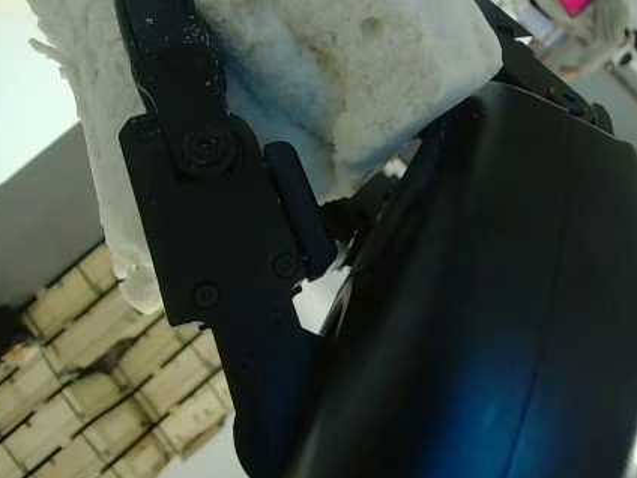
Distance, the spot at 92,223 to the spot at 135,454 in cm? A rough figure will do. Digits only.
155
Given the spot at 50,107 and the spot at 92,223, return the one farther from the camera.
spot at 92,223
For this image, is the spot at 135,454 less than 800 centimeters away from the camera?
yes
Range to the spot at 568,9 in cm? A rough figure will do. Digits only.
123
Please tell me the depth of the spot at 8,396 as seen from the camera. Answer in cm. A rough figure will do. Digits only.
307
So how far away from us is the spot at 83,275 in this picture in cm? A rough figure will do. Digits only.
296
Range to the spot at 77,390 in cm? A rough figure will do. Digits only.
308
